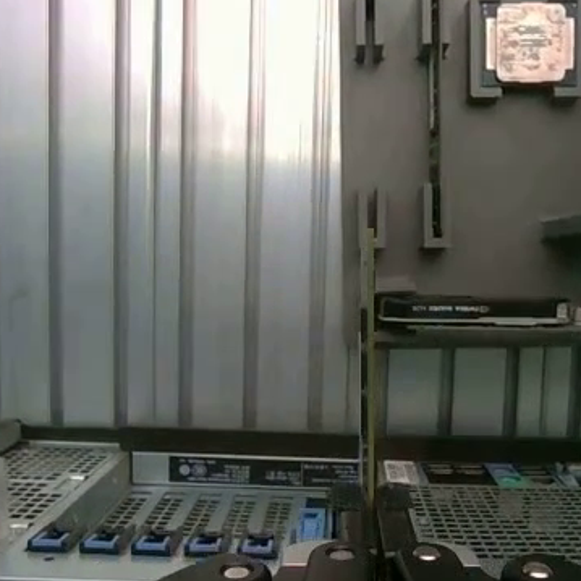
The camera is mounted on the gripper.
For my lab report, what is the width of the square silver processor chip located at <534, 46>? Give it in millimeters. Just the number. 44
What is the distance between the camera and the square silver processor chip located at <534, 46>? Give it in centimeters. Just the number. 35.1
